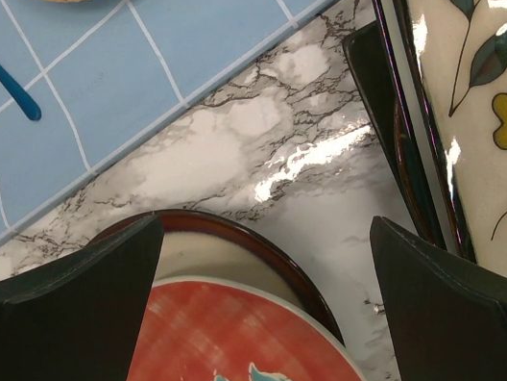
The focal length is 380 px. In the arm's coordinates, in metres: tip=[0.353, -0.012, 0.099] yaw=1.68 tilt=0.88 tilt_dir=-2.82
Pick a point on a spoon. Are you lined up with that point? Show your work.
Spoon: at (30, 107)
Spot straight below the gripper: (305, 207)
Offset right in the image ~ -0.199 m
Offset up in the image ~ 0.069 m
Image right, in the arm's axes = (cos(yaw), sin(yaw)) = (cos(1.68), sin(1.68)) = (-0.109, 0.994)
Image up, in the arm's axes = (-sin(yaw), cos(yaw)) = (-0.994, -0.109)
Move = offset right * image right + offset up * image up = -0.199 * (-0.109, 0.994) + 0.069 * (-0.994, -0.109) = (-0.047, -0.205) m
Goal = tip + move = (0.353, -0.012) + (-0.047, -0.205) = (0.306, -0.217) m
Distance to move = sqrt((-0.047)**2 + (-0.205)**2) = 0.210 m
Lined up (within 0.02 m)? 0.210 >= 0.02, so no
